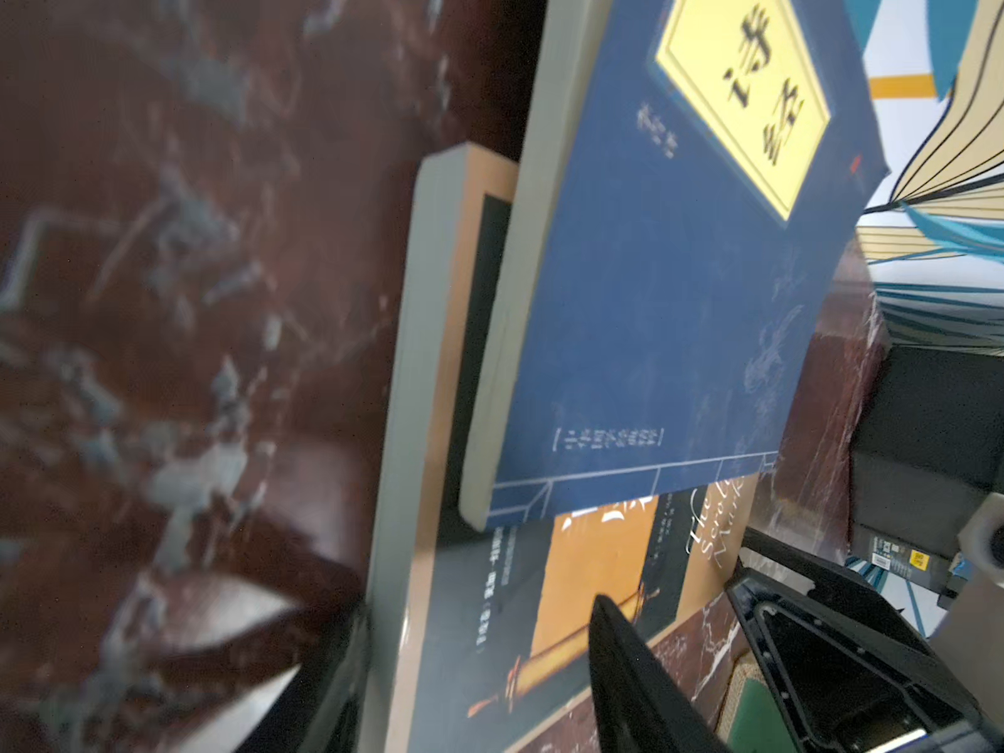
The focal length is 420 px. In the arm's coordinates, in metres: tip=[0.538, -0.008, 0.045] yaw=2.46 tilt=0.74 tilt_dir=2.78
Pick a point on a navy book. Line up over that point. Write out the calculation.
Navy book: pixel (725, 170)
Going straight down, the gripper lands at: (476, 609)
Error right in the image ~ 0.070 m
Error up in the image ~ 0.093 m
Image right, in the arm's axes = (cos(yaw), sin(yaw)) = (cos(2.46), sin(2.46)) = (-0.777, 0.630)
Image up, in the arm's axes = (-sin(yaw), cos(yaw)) = (-0.630, -0.777)
Move = error right * image right + error up * image up = 0.070 * (-0.777, 0.630) + 0.093 * (-0.630, -0.777) = (-0.113, -0.028) m
Goal = tip + move = (0.538, -0.008) + (-0.113, -0.028) = (0.425, -0.036) m
Length of the move = sqrt((-0.113)**2 + (-0.028)**2) = 0.116 m
Lined up before the move (within 0.02 m)? 0.116 >= 0.02, so no
